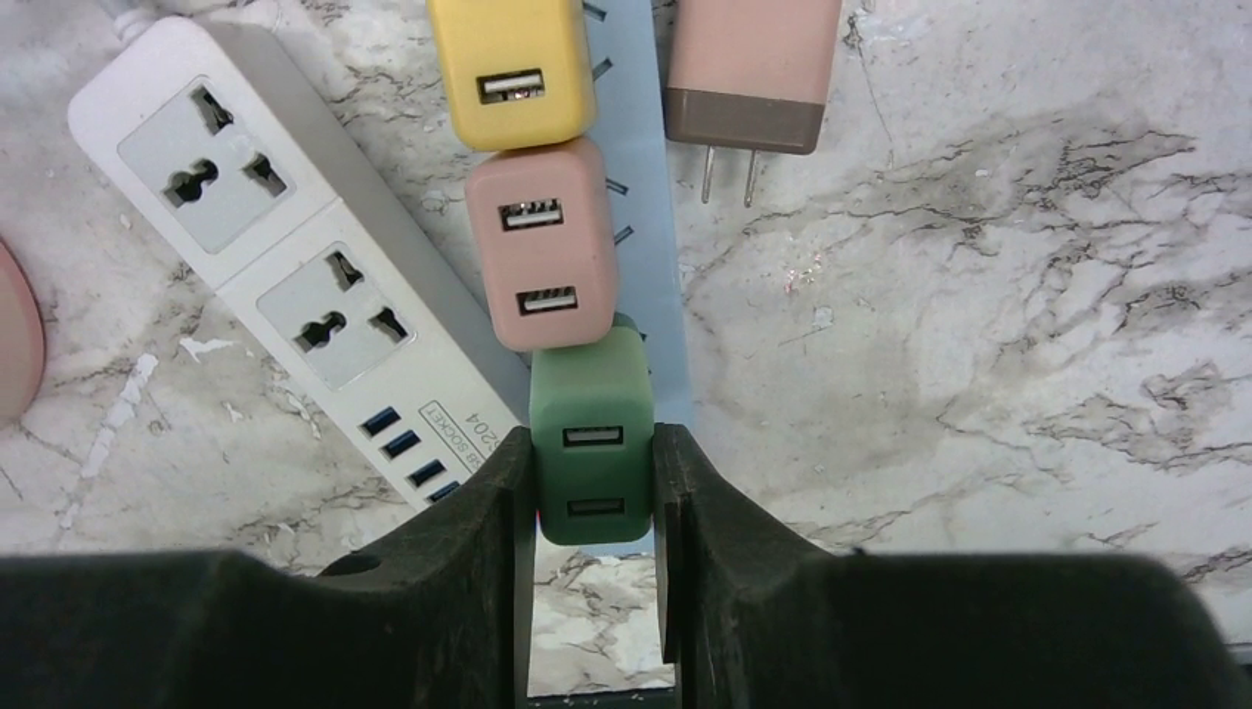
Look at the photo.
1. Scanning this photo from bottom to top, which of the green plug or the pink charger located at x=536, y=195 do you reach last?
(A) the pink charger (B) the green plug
A
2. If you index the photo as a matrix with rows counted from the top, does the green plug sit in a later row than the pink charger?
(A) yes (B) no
A
